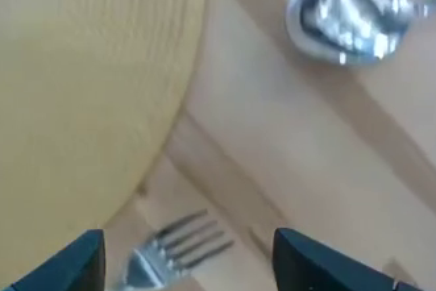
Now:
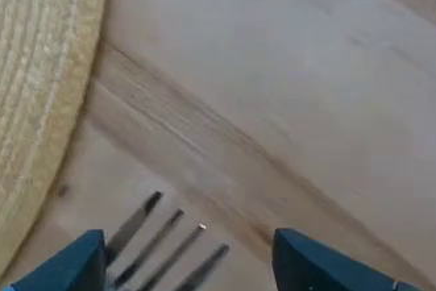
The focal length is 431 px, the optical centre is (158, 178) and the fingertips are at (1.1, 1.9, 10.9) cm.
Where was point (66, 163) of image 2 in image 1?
[147, 175]
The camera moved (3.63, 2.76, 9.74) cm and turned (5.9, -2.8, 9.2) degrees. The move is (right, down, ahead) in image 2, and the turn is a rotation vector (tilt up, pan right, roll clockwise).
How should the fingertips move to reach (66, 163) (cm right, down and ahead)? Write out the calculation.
In image 1: (147, 175)
Lens distortion: small
Corrected for the turn = (147, 175) rotated by (-5.9, 2.8, -9.2) degrees = (171, 219)
Parallax in x = 171 - 66 = 105 px
Pixels from centre = 171 - 158 = 13 px
Depth = (focal length × move right - pixels from centre × move ahead) / parallax = (431 × 3.63 - 13 × 9.74) / 105 = (1564.53 - 126.62) / 105 = 1437.91 / 105 = 13.7 cm
Right of the camera = (x - centre x) × depth / focal length = (66 - 158) × 13.7 / 431 = -2.9 cm
Down from the camera = (y - centre y) × depth / focal length = (163 - 178) × 13.7 / 431 = -0.5 cm
From the fingertips = (right, down, depth) - fingertips = (-2.9, -0.5, 13.7) - (1.1, 1.9, 10.9) = (-4.0, -2.4, 2.8) cm
Between the fingers? no
